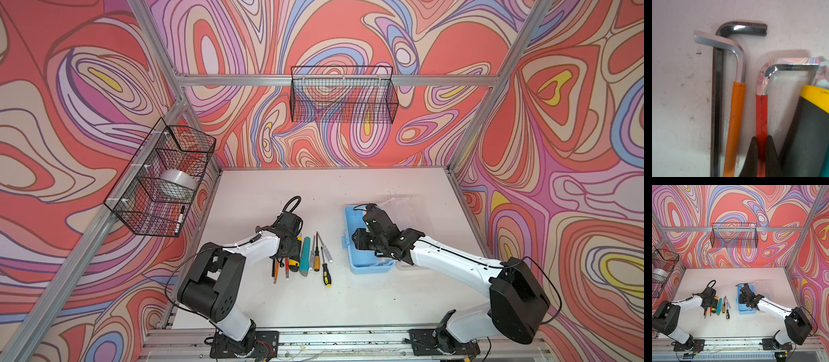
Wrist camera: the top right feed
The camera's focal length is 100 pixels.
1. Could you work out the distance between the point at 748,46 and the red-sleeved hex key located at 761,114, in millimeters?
Close to 59 millimeters.
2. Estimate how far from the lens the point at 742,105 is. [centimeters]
9.0 centimeters, roughly.
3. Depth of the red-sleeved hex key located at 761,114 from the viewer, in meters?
Depth: 0.084 meters.
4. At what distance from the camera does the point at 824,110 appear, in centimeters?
Somewhere near 7.0 centimeters.
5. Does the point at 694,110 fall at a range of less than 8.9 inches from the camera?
yes
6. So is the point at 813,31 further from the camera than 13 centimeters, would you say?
no
